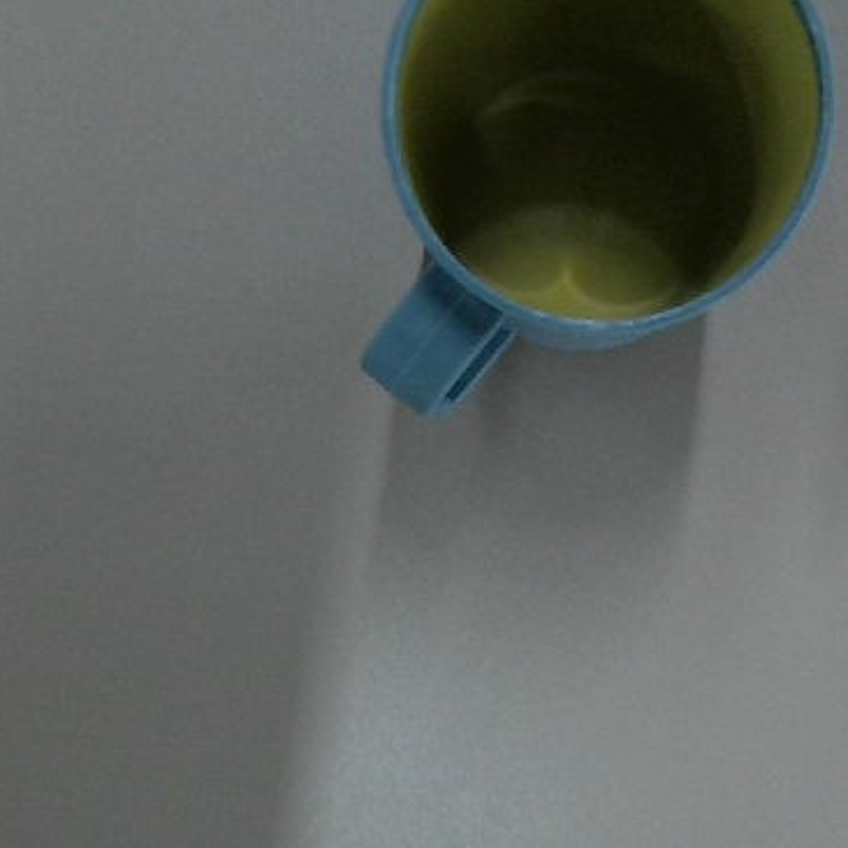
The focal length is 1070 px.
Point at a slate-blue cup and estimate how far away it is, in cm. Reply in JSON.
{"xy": [610, 147], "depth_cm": 29.0}
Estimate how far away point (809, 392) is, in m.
0.302
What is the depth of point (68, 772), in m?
0.294
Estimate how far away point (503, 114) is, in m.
0.286
